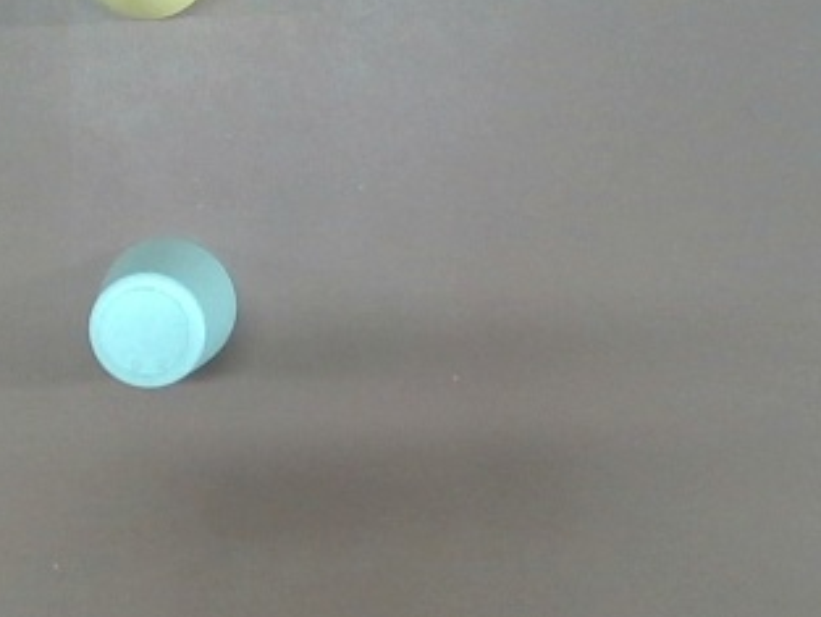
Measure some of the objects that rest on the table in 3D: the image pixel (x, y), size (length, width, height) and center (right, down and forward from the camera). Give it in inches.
- light blue cup: [166, 308]; [2.6, 2.5, 3.3]; [-4.8, 0.0, 20.3] in

